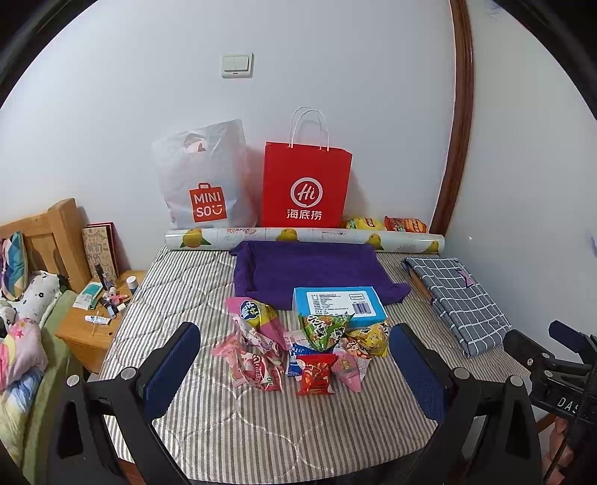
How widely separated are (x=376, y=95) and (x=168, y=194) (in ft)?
2.232

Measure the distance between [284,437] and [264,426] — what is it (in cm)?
3.1

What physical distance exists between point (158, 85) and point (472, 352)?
3.432ft

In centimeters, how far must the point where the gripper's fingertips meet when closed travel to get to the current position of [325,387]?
21.7

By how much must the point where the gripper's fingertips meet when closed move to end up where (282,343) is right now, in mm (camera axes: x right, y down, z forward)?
(-19, 98, 216)

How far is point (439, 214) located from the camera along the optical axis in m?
0.785

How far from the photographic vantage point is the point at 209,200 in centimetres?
54.0

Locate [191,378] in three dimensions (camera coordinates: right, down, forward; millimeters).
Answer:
(-156, 181, 289)

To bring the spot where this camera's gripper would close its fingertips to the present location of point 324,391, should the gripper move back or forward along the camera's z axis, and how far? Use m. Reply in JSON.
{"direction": "forward", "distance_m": 0.155}

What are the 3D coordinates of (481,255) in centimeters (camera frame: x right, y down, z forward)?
(65.9, -1.5, 61.3)

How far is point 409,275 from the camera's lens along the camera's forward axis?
22.83 inches

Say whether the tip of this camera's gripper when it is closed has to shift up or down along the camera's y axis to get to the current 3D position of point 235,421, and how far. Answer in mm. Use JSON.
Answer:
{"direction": "down", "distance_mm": 184}

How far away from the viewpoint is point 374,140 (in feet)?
2.090

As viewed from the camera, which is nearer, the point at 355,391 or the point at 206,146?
the point at 355,391

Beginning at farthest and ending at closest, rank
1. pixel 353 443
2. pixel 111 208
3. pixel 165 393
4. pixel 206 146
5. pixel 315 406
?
pixel 111 208, pixel 206 146, pixel 315 406, pixel 353 443, pixel 165 393

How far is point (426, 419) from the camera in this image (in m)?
0.250

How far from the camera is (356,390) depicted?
30.0 centimetres

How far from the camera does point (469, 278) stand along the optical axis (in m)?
0.536

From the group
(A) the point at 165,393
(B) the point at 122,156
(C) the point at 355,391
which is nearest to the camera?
(A) the point at 165,393

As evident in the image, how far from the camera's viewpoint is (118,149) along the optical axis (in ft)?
1.700

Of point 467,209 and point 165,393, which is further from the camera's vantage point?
point 467,209

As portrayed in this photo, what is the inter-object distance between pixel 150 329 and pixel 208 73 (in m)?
0.670

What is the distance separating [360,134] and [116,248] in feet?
3.182

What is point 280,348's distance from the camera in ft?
1.110

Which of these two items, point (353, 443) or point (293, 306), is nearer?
point (353, 443)

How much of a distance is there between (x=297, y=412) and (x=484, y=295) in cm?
58.1

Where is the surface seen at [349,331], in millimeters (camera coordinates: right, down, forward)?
(91, 118, 359)
